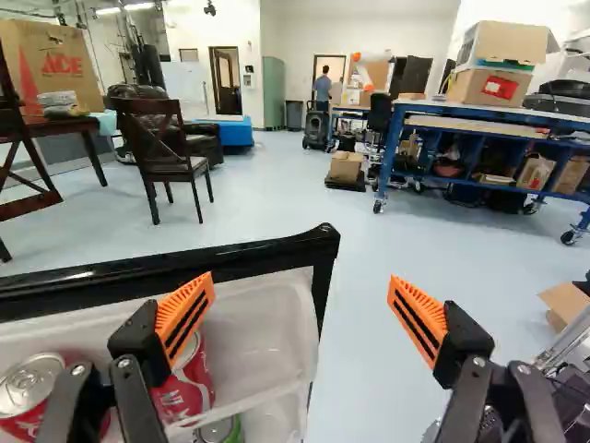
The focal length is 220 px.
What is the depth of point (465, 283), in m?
1.411
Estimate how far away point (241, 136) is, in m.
3.895
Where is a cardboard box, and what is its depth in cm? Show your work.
Pixel: (345, 166)
Edges: (331, 163), (359, 169)
Span in the image = √((359 - 331)² + (169 - 163)²) = 29 px
Physical span ≈ 38.1 cm
Distance = focal length · physical span / span in the image = 220 · 38.1 / 29 = 289.0 cm
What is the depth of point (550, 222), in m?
2.292
